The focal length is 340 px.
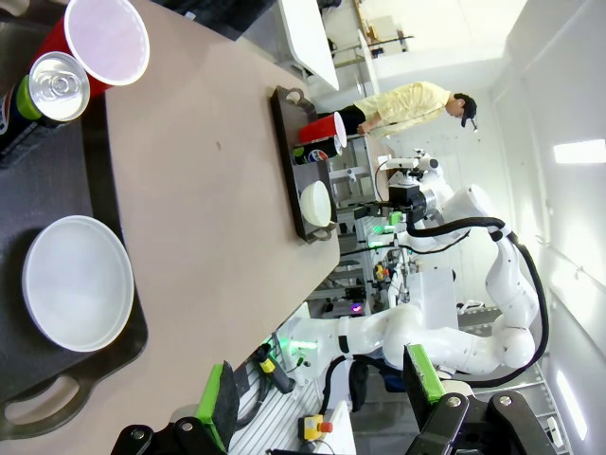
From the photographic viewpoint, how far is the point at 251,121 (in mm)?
719

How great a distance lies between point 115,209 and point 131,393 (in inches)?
8.91

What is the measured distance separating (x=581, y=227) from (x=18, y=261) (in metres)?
3.860

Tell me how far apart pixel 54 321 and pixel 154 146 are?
28.8cm

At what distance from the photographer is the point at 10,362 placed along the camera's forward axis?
0.210m

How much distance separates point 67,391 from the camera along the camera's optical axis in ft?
0.878

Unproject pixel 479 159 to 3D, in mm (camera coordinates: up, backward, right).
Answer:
(1023, -4144, 2507)

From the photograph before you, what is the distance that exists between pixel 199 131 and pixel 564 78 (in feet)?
11.915

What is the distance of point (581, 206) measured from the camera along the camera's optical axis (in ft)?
8.271

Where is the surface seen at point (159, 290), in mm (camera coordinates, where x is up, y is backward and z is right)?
(-74, -433, -182)

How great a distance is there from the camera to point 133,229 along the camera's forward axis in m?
0.396

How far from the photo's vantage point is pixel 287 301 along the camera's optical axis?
0.777 meters

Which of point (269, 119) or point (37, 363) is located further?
point (269, 119)

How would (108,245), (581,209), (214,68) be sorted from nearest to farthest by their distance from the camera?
(108,245) → (214,68) → (581,209)

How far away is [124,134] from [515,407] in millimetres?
462

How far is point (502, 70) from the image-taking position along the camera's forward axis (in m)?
3.617

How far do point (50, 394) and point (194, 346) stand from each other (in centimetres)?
24.7

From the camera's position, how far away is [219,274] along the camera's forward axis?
55.8 cm

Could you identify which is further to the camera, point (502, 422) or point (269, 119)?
point (269, 119)

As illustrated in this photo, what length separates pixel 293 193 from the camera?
846mm

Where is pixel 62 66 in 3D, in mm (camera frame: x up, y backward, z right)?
(118, -181, -164)

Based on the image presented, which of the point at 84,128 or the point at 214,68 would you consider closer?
the point at 84,128

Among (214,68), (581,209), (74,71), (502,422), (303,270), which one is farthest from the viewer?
(581,209)
